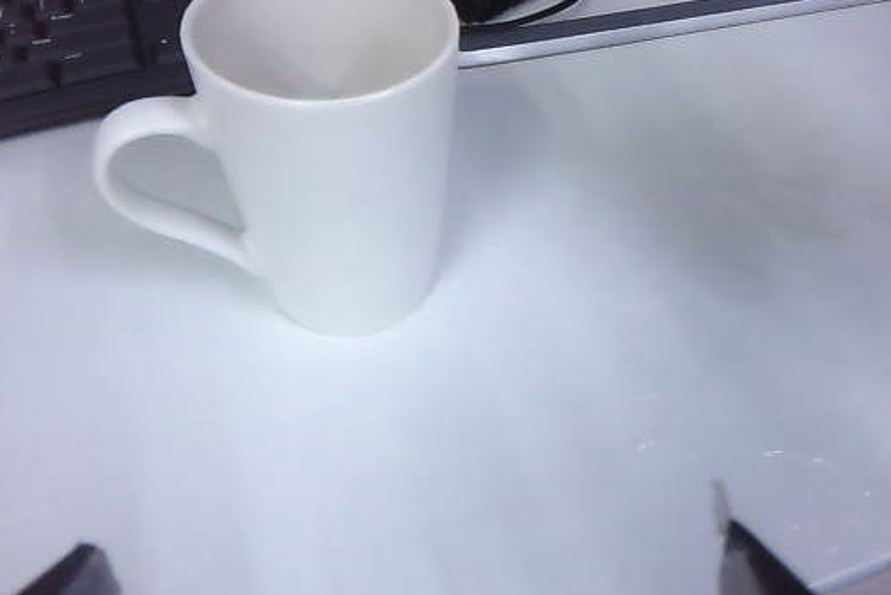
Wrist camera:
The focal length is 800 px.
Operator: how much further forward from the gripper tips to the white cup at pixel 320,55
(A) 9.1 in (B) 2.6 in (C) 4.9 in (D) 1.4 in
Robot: A
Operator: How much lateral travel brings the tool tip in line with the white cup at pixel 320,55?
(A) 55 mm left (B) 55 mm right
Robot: A
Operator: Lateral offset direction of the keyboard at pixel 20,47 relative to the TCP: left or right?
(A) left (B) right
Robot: A
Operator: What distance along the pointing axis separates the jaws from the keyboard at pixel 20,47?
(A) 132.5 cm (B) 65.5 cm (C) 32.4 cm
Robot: C
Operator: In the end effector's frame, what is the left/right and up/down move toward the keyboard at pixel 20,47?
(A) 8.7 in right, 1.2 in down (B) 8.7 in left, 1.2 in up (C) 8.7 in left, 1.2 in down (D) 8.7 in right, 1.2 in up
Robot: C
